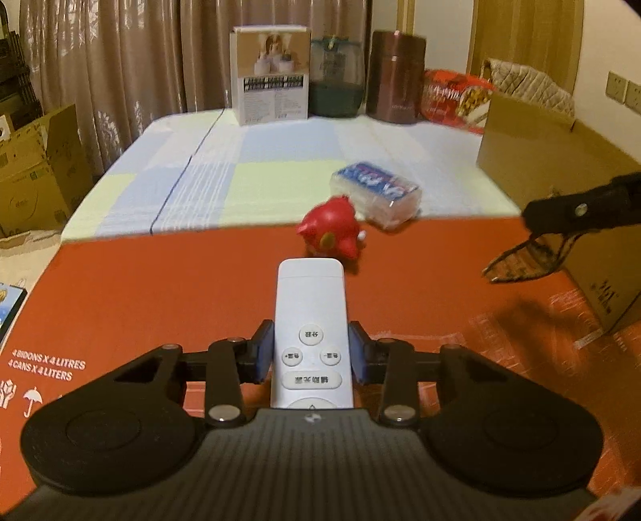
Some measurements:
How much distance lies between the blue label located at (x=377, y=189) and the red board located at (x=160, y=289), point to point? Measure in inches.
8.4 in
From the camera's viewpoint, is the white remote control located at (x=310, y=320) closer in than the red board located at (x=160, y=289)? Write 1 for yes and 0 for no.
1
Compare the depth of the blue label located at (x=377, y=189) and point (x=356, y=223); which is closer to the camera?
point (x=356, y=223)
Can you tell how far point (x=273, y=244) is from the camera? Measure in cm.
26.1 cm
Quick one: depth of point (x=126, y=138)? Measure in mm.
1305 mm
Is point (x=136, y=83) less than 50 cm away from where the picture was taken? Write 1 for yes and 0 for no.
0
